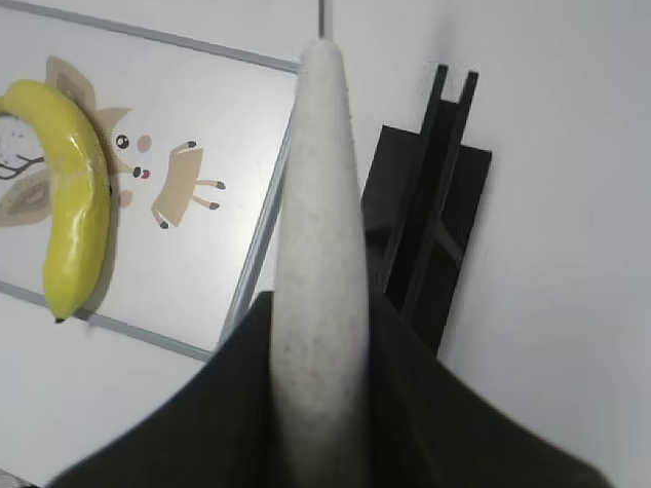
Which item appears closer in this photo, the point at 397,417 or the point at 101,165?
the point at 397,417

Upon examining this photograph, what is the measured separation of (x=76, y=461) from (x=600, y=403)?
1.155ft

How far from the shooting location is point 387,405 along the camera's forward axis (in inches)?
3.13

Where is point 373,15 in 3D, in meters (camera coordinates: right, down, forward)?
(0.034, -0.164, 0.359)

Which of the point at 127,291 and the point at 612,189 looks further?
the point at 127,291

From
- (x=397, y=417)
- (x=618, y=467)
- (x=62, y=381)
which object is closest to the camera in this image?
(x=397, y=417)

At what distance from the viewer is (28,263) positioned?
374 mm

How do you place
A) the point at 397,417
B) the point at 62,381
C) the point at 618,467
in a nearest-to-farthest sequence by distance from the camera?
the point at 397,417
the point at 618,467
the point at 62,381

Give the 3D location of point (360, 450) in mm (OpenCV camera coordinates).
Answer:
(6, 35, 87)

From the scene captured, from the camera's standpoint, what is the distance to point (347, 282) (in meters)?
0.10

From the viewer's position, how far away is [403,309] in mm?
222

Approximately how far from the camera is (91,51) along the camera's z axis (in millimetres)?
381

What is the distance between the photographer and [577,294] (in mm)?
330

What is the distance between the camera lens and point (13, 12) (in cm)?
39.3

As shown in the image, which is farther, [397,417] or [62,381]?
[62,381]

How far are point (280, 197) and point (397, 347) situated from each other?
0.28m

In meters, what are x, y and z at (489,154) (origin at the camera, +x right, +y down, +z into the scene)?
(0.111, -0.060, 0.339)

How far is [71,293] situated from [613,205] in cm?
36.1

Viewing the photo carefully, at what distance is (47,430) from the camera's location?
0.36 m

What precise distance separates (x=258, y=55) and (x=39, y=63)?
172 millimetres

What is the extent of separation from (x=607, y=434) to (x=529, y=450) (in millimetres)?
315

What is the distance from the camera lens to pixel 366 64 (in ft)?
1.17

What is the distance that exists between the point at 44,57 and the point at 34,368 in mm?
233
